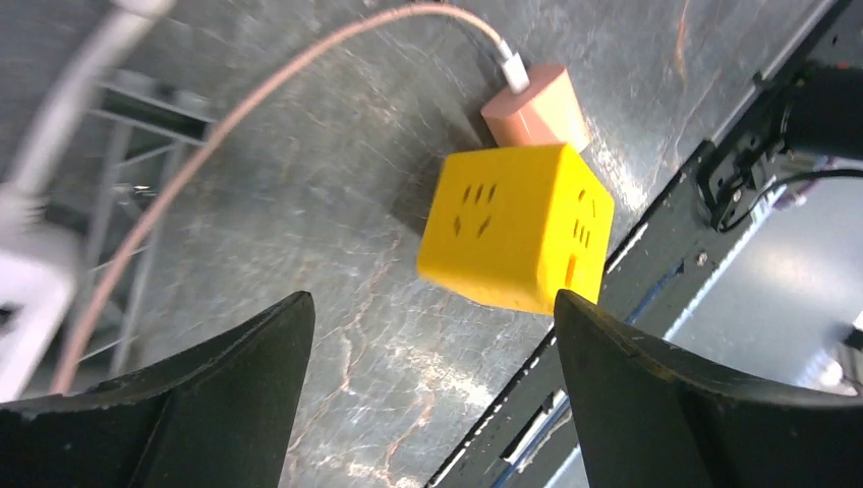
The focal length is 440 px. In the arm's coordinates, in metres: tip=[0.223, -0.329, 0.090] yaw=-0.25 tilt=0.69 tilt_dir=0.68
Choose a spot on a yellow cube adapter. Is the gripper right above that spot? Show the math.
Yellow cube adapter: at (513, 246)
Where the gripper would land: (364, 235)
Offset right in the image ≈ 0.035 m
Offset up in the image ≈ 0.012 m, ignoring height (the point only appears below the landing spot because of the viewpoint)
Image right, in the arm's axes = (cos(yaw), sin(yaw)) = (cos(-0.25), sin(-0.25)) = (0.969, -0.247)
Image up, in the arm's axes = (-sin(yaw), cos(yaw)) = (0.247, 0.969)
Move = offset right × image right + offset up × image up = 0.035 × (0.969, -0.247) + 0.012 × (0.247, 0.969) = (0.037, 0.003) m
Goal = tip + move = (0.223, -0.329) + (0.037, 0.003) = (0.260, -0.326) m
Length of the move = √(0.037² + 0.003²) = 0.037 m
Lined up (within 0.02 m)? 0.037 ≥ 0.02, so no
